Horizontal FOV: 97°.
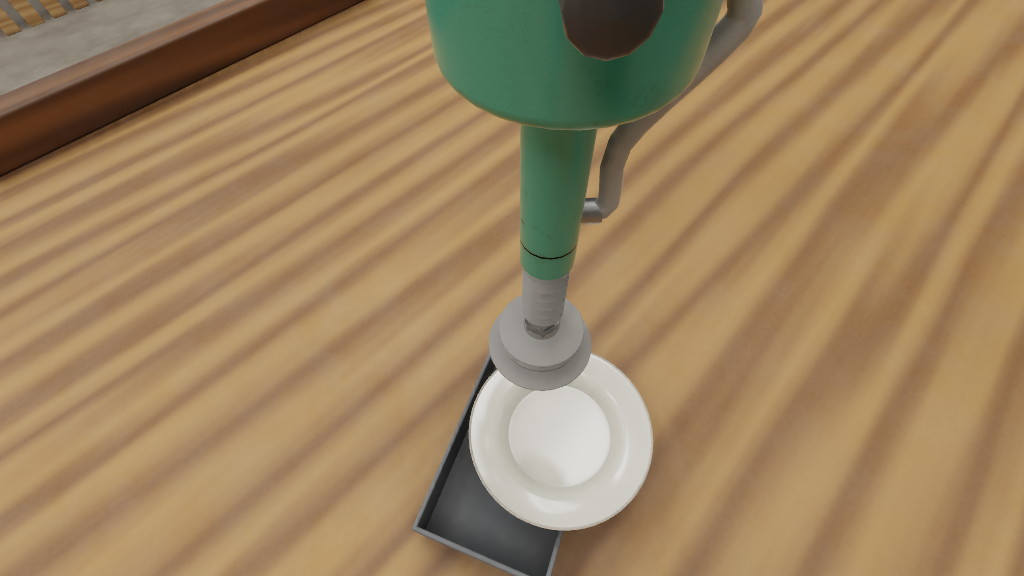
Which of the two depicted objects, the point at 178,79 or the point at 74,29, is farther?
the point at 74,29

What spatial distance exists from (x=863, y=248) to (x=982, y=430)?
16.8 cm

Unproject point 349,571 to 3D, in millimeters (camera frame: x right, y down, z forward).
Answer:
(-106, 185, 297)

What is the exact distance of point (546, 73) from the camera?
2.67 inches

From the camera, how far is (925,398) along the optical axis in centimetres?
33.9

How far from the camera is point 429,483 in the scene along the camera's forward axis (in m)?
0.325

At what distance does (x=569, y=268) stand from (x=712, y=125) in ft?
1.575

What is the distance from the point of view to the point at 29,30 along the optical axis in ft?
8.903

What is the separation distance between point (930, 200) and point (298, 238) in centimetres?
63.3

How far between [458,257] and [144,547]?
31.6 cm

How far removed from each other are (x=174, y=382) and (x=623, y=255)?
408 mm

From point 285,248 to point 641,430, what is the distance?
1.241ft

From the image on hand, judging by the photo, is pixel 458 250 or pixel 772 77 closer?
pixel 458 250

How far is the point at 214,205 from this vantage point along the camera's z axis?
50.1cm

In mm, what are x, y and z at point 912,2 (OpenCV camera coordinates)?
(583, -416, 660)

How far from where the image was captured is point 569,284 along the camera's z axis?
0.415 metres

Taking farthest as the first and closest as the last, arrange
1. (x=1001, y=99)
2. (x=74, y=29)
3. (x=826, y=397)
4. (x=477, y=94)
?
(x=74, y=29)
(x=1001, y=99)
(x=826, y=397)
(x=477, y=94)

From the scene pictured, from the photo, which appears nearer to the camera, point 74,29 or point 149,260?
point 149,260

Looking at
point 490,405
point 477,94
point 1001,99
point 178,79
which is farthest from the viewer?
point 178,79

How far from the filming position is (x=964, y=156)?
0.478 meters

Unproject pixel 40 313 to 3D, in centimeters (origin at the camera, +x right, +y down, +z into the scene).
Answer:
(-44.8, 2.4, 43.1)

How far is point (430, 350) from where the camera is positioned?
1.262 ft

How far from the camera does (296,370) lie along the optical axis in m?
0.381
